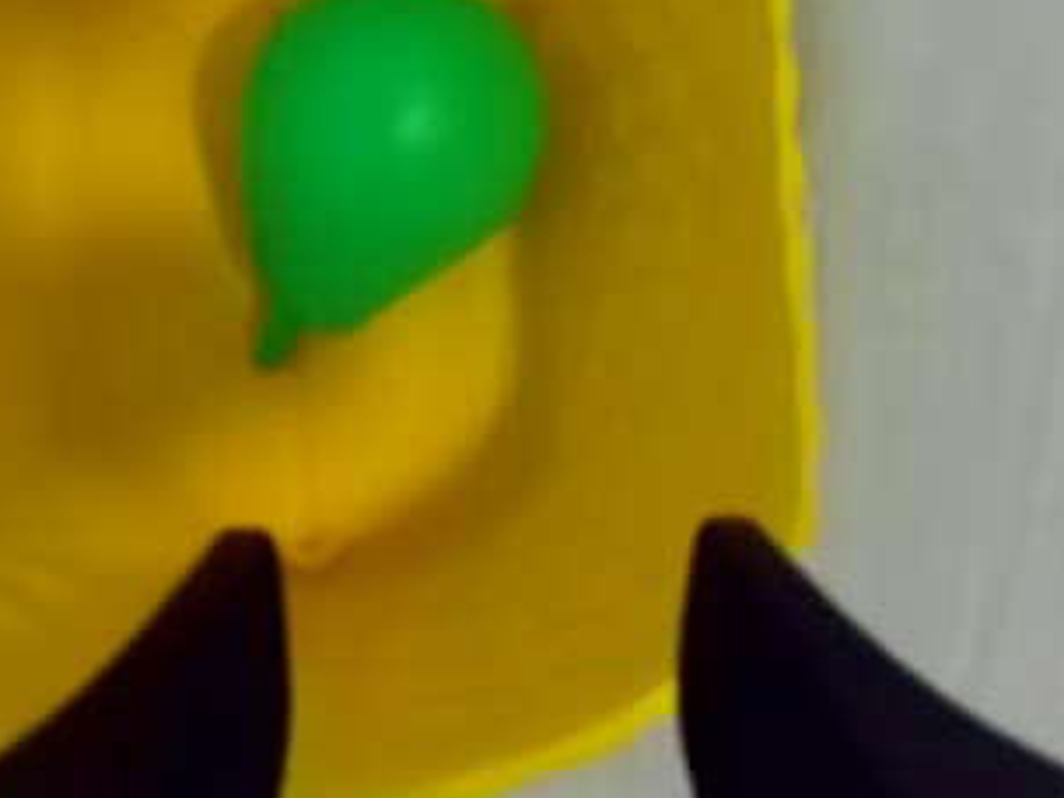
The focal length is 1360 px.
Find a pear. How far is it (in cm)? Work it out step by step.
Position in the image: (386, 145)
Edges: (238, 178), (540, 146)
Span in pixels = sqrt((540 - 238)^2 + (178 - 146)^2) = 304 px
Physical span: about 6.5 cm
Distance = focal length * physical span / span in pixels = 1360 * 6.5 / 304 = 29.1 cm
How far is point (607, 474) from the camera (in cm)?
30.4
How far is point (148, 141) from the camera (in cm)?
33.1
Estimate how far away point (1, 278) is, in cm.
31.8
